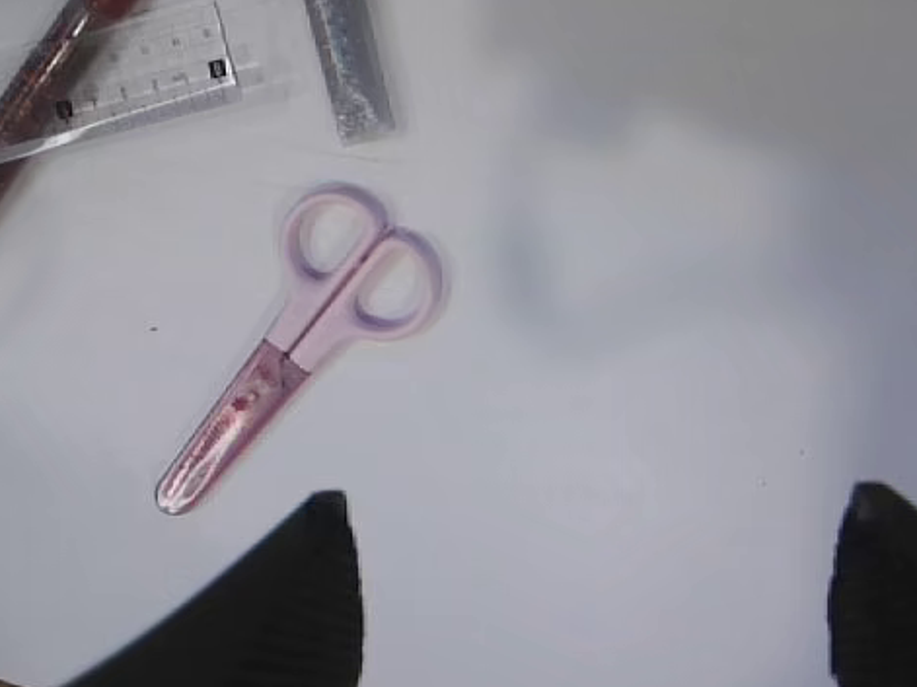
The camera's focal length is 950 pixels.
Please find the distance between the ruler and the gripper's fingertips.
[A] 50 centimetres
[B] 23 centimetres
B
The pink scissors: nearer than 15 centimetres to the end effector's fingertips?
[A] No
[B] Yes
A
